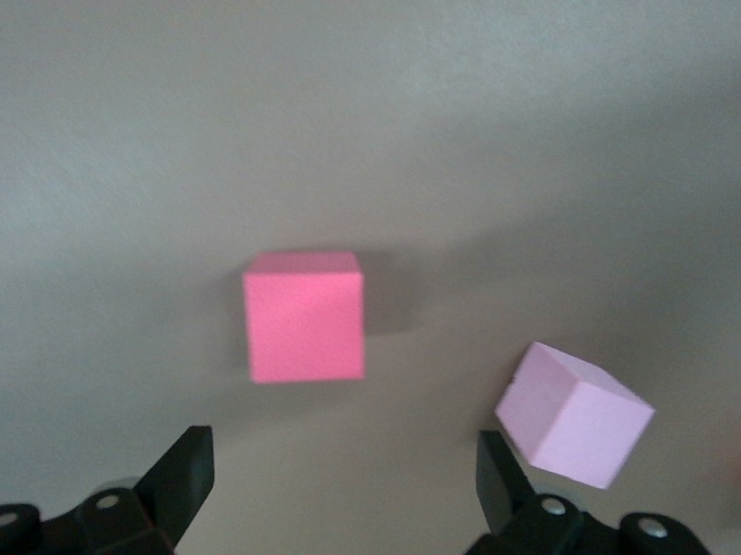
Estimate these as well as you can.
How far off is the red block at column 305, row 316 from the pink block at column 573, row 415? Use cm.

Just about 16.7 cm.

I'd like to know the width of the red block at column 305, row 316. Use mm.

I'd put it at 60 mm.

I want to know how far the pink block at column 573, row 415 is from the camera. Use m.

The pink block at column 573, row 415 sits about 0.261 m away.

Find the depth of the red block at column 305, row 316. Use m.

It's 0.231 m away.

